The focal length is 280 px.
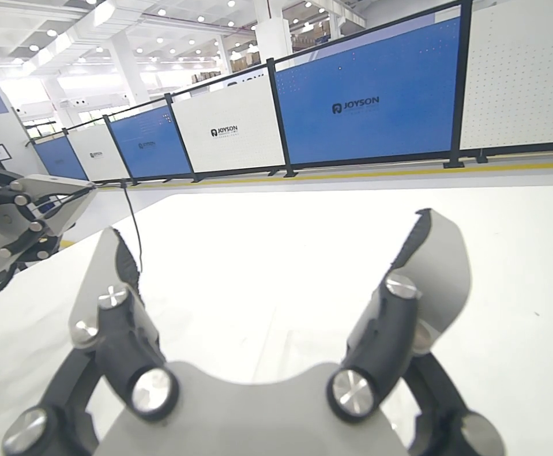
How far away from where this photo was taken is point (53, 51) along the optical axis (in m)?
5.663

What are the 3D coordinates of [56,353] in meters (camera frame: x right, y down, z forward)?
(-0.265, 0.150, 0.303)

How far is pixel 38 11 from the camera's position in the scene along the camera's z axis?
5159 mm

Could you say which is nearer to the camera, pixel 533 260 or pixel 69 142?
pixel 533 260

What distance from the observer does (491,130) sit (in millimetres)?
1839

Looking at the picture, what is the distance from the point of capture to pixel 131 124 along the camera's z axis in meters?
3.078

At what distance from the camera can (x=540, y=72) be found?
1557mm

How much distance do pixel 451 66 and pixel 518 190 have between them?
74.08 inches

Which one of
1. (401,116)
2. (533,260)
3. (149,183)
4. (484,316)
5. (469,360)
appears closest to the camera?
(469,360)

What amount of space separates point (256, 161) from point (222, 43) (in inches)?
248.68

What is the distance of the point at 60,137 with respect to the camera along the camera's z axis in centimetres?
364.0

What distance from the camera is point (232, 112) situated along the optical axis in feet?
8.433

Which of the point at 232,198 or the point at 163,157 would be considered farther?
the point at 163,157

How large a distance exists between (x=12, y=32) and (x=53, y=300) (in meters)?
8.544

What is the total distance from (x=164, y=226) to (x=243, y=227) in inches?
8.27

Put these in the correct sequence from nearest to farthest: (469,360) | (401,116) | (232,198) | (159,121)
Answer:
1. (469,360)
2. (232,198)
3. (401,116)
4. (159,121)

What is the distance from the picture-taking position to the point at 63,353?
30.2cm

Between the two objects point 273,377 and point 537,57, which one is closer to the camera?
point 273,377

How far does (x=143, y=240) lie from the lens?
53.9 cm

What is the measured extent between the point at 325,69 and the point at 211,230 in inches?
82.95

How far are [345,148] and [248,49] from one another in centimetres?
705.3

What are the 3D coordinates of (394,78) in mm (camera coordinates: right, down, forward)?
(886, -1128, 1929)

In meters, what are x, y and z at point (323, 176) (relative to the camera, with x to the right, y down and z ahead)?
(0.449, -0.491, 2.420)
